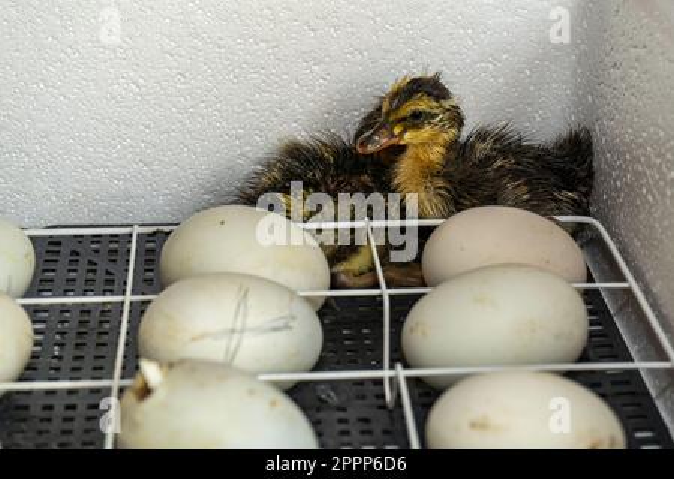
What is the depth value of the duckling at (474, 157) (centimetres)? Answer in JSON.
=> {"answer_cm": 70.6}
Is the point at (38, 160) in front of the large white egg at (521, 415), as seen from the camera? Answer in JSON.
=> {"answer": false}
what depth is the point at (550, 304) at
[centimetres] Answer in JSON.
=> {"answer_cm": 59.1}
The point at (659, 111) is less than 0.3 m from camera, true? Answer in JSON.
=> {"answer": false}
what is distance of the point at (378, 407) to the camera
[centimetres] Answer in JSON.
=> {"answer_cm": 60.9}
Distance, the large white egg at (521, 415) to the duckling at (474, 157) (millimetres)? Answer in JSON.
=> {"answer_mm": 179}
